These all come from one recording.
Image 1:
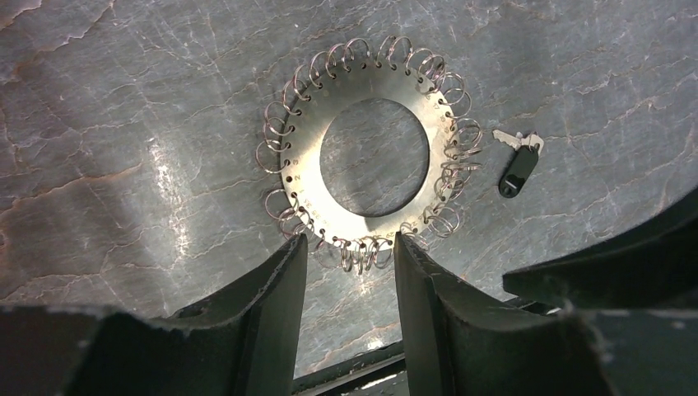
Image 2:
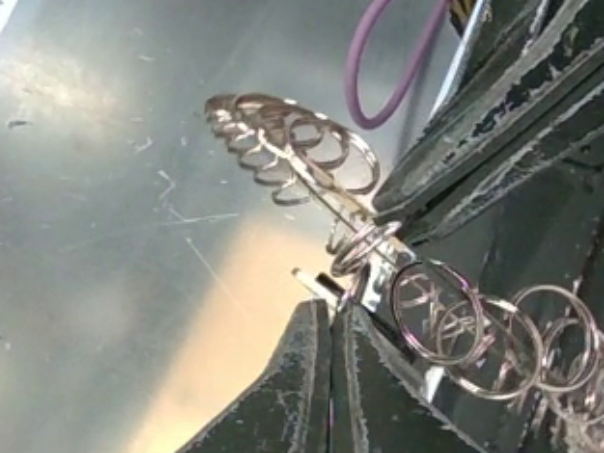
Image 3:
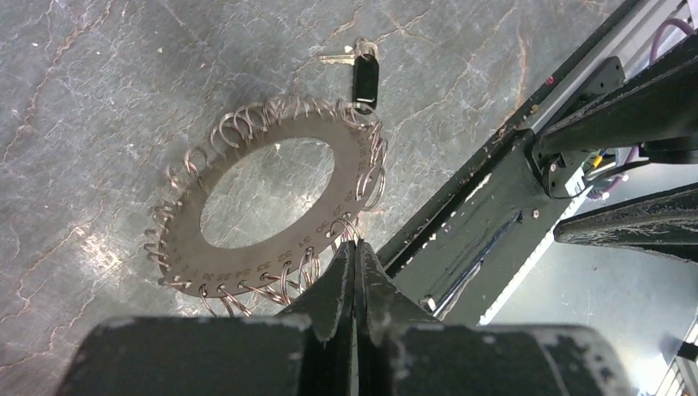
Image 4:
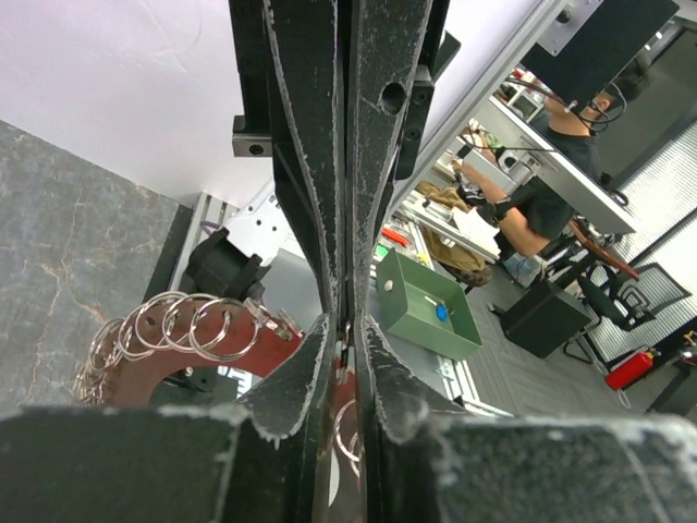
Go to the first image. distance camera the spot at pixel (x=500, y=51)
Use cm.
28.0 centimetres
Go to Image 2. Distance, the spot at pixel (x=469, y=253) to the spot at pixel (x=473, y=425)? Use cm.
10.7 centimetres
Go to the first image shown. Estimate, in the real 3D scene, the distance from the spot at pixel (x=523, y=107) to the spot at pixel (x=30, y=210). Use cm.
35.1 centimetres
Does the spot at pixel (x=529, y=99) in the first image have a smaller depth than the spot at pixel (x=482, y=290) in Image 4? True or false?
true
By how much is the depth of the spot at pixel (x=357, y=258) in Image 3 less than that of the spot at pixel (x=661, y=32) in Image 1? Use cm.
20.6 centimetres
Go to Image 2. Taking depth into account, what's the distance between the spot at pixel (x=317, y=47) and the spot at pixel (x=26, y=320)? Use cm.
27.9 centimetres
